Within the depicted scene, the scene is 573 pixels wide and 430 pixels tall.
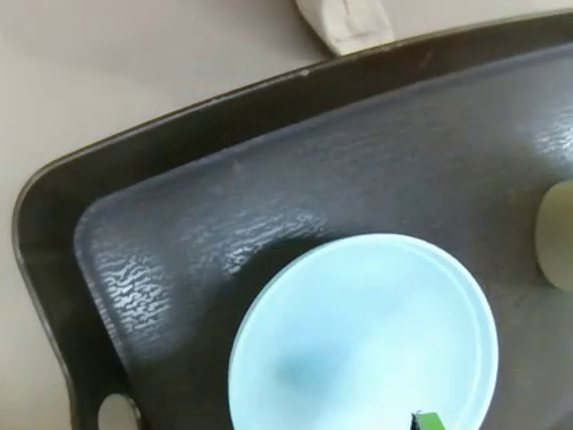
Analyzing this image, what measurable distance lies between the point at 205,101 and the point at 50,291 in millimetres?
103

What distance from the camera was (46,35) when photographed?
19.2 centimetres

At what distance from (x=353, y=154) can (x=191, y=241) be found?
0.092 meters

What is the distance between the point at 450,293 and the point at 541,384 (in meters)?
0.165

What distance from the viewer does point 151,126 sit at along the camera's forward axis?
18.8cm

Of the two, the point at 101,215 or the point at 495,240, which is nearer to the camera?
the point at 101,215

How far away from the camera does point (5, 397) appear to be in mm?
182

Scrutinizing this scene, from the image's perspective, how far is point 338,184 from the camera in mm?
234

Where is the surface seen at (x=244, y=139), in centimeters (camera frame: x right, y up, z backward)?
(-1.9, 3.5, -21.9)

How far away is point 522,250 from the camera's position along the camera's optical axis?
278 mm

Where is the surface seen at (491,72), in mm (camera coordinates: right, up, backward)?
(130, 92, -278)

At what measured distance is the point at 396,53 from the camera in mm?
231

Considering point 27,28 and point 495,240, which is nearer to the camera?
point 27,28

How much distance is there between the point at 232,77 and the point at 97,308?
12.3 centimetres

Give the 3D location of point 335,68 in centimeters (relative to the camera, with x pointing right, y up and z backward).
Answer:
(2.3, 6.9, -21.8)

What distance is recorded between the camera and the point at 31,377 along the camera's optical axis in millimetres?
186

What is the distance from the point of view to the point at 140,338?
0.201 m

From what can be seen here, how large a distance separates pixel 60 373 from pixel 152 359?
0.144 feet

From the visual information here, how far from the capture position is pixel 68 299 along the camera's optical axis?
185 mm

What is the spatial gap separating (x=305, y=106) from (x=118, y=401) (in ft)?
0.531

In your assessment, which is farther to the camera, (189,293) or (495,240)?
(495,240)
